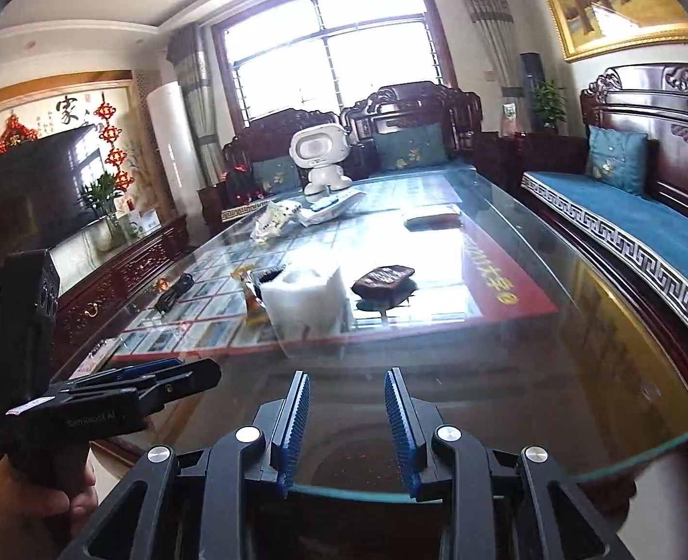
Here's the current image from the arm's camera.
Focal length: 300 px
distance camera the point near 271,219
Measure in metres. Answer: The depth is 0.76 m.
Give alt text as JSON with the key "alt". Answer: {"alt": "A gripper reaches toward a glass-topped table with packets and a white object on it, with carved wooden seats behind."}
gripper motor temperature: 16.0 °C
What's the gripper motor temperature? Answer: 16.0 °C
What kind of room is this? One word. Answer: Lounge
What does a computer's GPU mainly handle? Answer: Graphics and parallel calculations
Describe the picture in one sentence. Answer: A black two-jawed gripper faces a glass-topped table scattered with small items, surrounded by carved dark wooden seats with blue cushions, while a hand holds another device at the left.
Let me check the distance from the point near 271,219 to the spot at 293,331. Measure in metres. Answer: Approximately 0.47 m.
